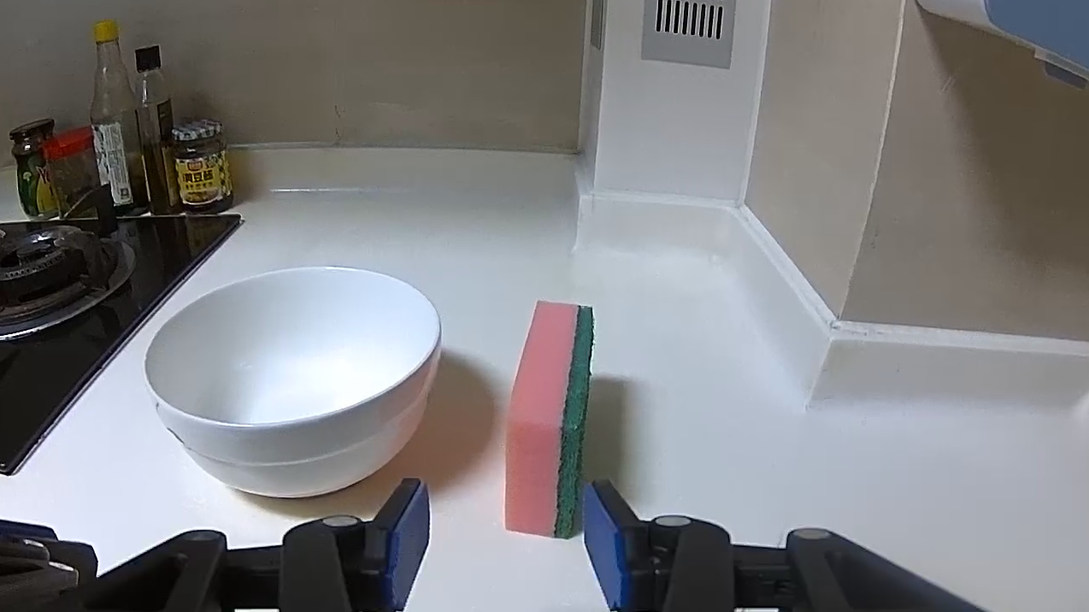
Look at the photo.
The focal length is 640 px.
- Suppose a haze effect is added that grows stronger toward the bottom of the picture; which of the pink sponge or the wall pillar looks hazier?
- the pink sponge
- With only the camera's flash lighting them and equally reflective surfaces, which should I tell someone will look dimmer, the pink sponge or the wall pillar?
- the wall pillar
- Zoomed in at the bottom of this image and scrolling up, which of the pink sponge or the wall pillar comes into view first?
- the pink sponge
